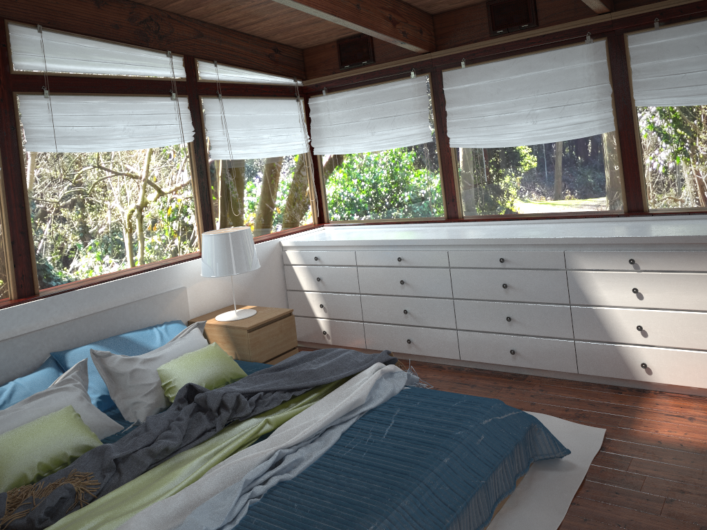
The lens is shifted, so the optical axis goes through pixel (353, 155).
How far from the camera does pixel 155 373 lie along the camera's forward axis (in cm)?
319

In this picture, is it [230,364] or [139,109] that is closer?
[230,364]

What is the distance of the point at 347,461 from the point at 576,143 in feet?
9.01

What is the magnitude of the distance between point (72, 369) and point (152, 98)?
1896 millimetres

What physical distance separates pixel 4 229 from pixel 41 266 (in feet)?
1.01

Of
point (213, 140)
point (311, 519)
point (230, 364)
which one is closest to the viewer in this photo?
point (311, 519)

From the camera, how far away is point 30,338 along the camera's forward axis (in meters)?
3.29

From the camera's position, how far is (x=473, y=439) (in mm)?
2502

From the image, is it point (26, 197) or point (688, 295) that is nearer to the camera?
point (688, 295)

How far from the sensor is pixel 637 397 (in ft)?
10.9

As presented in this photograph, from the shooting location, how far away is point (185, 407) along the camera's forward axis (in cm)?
269

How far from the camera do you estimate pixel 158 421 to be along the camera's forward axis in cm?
264

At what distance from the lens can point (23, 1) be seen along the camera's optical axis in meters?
3.64

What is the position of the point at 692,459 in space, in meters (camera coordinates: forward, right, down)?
(2.67, 1.50, 1.34)

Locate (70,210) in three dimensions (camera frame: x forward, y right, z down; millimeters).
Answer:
(3723, -1752, 341)

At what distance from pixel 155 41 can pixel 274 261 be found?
6.36 ft

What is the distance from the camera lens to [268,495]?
2.21 metres

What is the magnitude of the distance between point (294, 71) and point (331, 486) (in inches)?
155

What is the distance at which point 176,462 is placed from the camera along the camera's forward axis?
241 centimetres

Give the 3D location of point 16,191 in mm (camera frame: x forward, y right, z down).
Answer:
(3473, -1941, 206)

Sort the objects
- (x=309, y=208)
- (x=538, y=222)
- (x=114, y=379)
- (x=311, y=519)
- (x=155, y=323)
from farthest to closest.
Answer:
(x=309, y=208) > (x=538, y=222) > (x=155, y=323) > (x=114, y=379) > (x=311, y=519)

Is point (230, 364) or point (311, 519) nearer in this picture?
point (311, 519)

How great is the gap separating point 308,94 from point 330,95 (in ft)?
1.05
